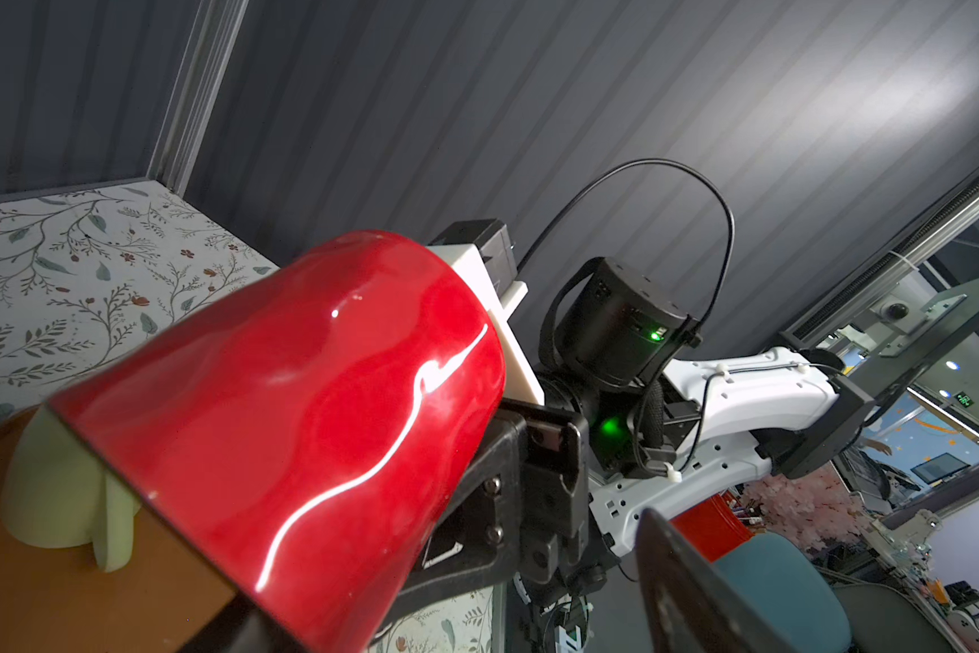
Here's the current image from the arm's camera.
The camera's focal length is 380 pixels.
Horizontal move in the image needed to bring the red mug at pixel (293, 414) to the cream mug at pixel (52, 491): left.
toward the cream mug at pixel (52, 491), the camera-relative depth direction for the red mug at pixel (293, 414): farther
